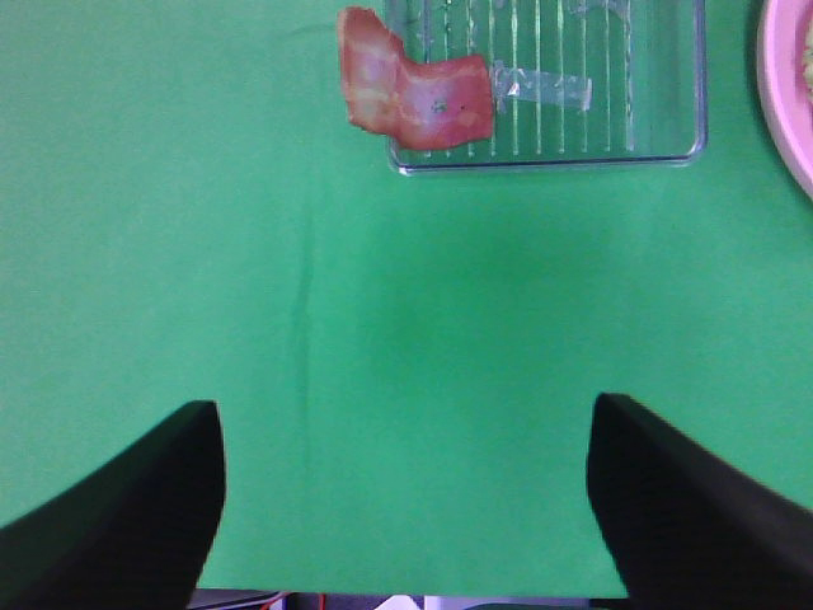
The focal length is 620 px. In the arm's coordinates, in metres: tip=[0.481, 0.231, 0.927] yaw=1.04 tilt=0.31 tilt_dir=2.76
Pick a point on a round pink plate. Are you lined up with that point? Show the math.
Round pink plate: pixel (792, 127)
Spot straight below the gripper: (414, 317)
Gap right in the image ≈ 0.167 m
Gap up in the image ≈ 0.091 m
Image right, in the arm's axes = (cos(yaw), sin(yaw)) = (cos(1.04), sin(1.04)) = (0.506, 0.862)
Image up, in the arm's axes = (-sin(yaw), cos(yaw)) = (-0.862, 0.506)
Move = gap right · image right + gap up · image up = 0.167 · (0.506, 0.862) + 0.091 · (-0.862, 0.506) = (0.006, 0.190) m
Target = tip + move = (0.481, 0.231) + (0.006, 0.190) = (0.487, 0.421) m
Distance to move = √(0.006² + 0.190²) = 0.190 m
Lined up (within 0.02 m)? 0.190 ≥ 0.02, so no
